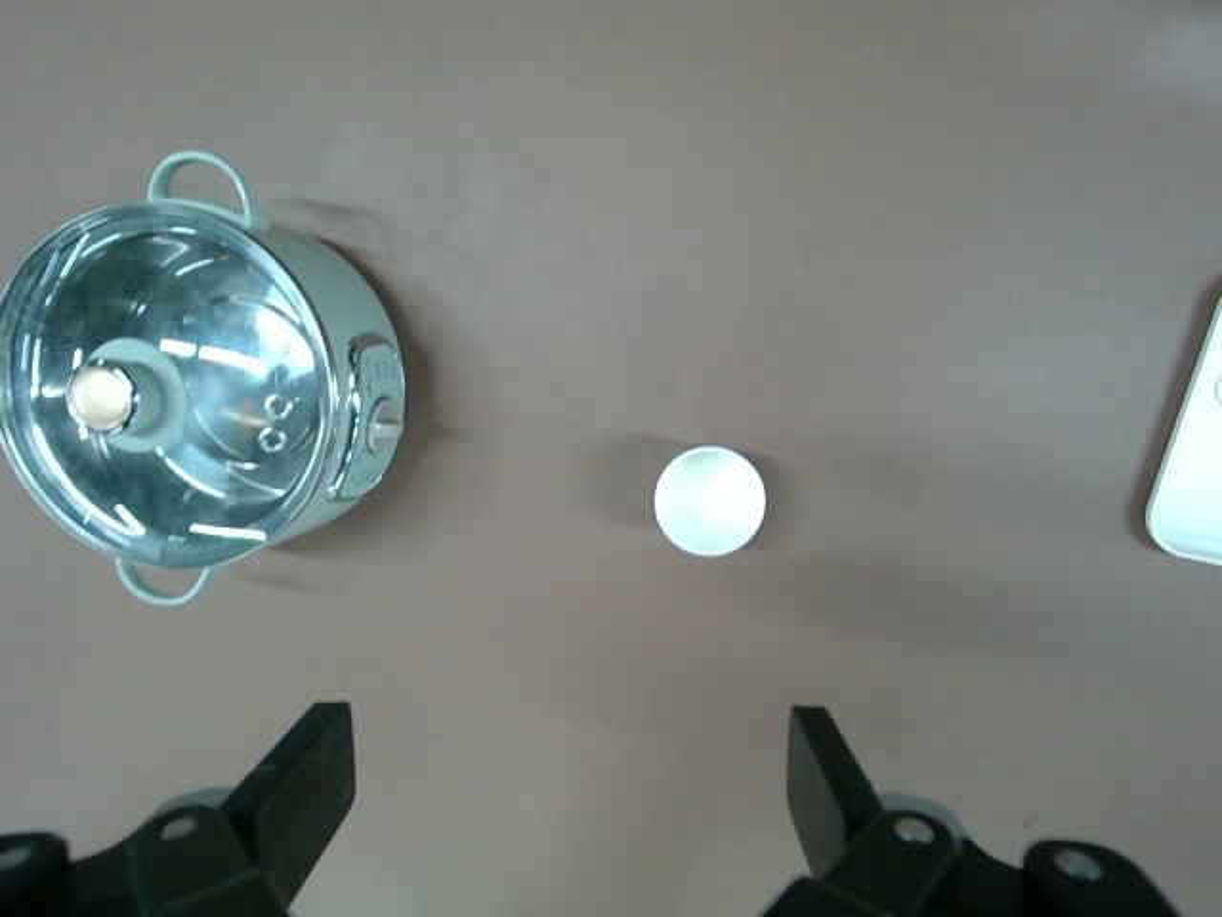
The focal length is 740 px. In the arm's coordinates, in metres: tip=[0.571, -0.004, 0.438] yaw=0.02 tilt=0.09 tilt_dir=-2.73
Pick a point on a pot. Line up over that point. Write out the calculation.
Pot: pixel (182, 383)
Going straight down, the gripper lands at: (649, 476)
Offset right in the image ≈ -0.283 m
Offset up in the image ≈ 0.085 m
Image right, in the arm's axes = (cos(yaw), sin(yaw)) = (cos(0.02), sin(0.02)) = (1.000, 0.020)
Image up, in the arm's axes = (-sin(yaw), cos(yaw)) = (-0.020, 1.000)
Move = offset right × image right + offset up × image up = -0.283 × (1.000, 0.020) + 0.085 × (-0.020, 1.000) = (-0.285, 0.079) m
New position = tip + move = (0.571, -0.004) + (-0.285, 0.079) = (0.286, 0.075) m
Length of the move = √((-0.285)² + 0.079²) = 0.296 m
Lined up to begin with (within 0.02 m)? 0.296 ≥ 0.02, so no
